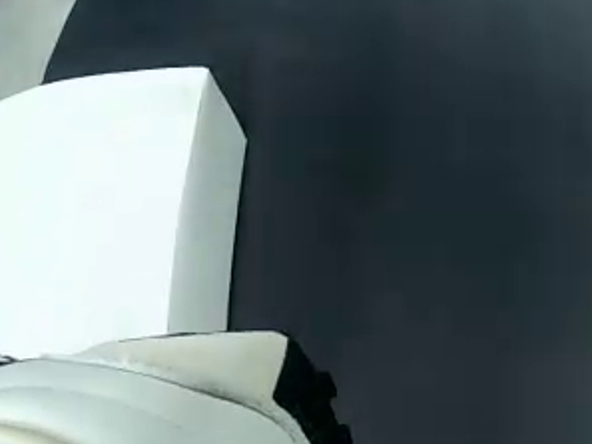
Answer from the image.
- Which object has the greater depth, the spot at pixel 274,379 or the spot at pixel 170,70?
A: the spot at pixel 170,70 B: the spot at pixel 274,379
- A
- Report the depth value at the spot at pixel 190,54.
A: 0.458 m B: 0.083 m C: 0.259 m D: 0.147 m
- A
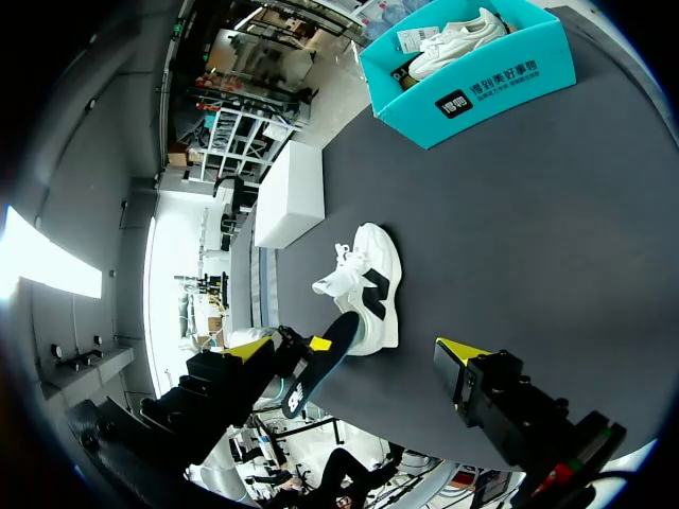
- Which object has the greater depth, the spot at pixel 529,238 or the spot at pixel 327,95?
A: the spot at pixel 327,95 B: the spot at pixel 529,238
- A
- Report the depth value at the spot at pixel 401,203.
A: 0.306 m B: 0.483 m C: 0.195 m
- B
